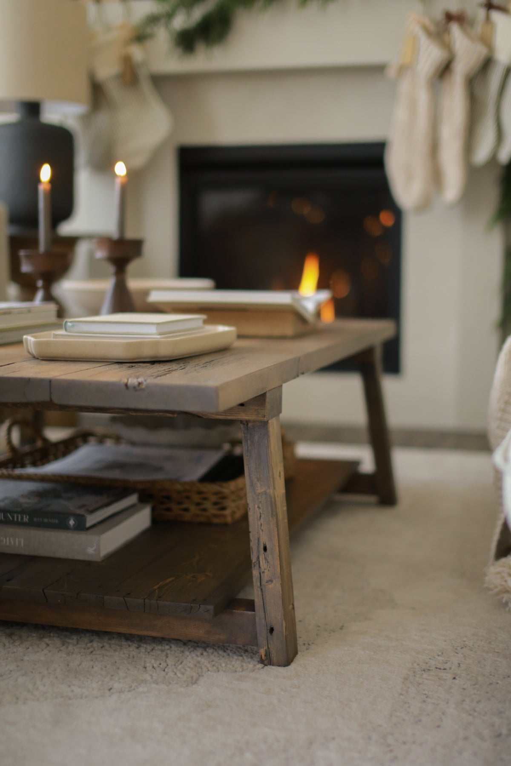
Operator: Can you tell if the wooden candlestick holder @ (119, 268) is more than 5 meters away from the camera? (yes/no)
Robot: no
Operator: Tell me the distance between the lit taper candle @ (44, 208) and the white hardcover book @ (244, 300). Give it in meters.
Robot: distance from the lit taper candle @ (44, 208) to the white hardcover book @ (244, 300) is roughly 0.42 meters
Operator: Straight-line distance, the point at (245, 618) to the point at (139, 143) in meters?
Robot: The point at (245, 618) and the point at (139, 143) sit about 2.16 meters from each other.
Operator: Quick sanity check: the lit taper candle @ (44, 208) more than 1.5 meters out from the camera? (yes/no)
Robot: yes
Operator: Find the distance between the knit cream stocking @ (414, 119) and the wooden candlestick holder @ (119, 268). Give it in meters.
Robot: Measured point to point, the knit cream stocking @ (414, 119) and the wooden candlestick holder @ (119, 268) are 1.50 meters apart.
